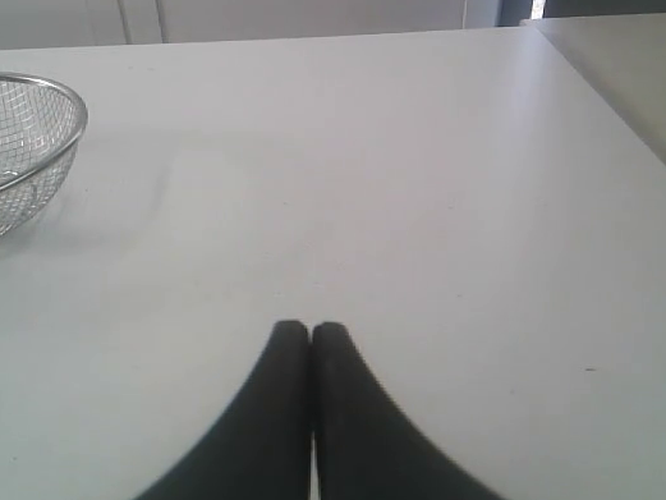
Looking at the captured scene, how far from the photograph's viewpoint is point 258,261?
0.398 meters

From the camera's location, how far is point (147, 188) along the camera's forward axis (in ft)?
1.517

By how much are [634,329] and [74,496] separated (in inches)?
11.44

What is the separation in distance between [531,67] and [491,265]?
1.033ft

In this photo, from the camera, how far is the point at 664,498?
28.0 cm

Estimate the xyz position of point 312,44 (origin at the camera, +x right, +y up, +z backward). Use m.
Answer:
(-0.022, 0.228, -0.682)

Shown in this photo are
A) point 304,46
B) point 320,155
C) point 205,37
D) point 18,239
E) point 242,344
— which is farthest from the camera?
point 205,37

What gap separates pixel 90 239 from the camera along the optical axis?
1.365 ft

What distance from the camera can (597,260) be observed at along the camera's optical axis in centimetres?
39.7

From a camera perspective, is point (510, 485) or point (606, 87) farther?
point (606, 87)

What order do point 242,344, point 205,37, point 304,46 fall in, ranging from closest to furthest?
point 242,344 < point 304,46 < point 205,37

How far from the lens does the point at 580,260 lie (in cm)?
39.7

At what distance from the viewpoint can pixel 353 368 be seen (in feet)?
0.323

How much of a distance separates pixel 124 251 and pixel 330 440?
1.157ft

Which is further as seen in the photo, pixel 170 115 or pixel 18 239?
pixel 170 115

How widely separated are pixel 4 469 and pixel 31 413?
3.0 centimetres

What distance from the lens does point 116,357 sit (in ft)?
1.109

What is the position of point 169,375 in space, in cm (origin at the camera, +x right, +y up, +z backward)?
(-8.5, -6.5, -32.9)

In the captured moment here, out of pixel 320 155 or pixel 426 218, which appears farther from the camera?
pixel 320 155

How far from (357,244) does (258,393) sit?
0.322 metres

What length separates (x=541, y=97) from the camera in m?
0.571

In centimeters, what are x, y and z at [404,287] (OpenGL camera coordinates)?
(4.2, -2.2, -37.9)

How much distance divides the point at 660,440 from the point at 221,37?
98.3cm
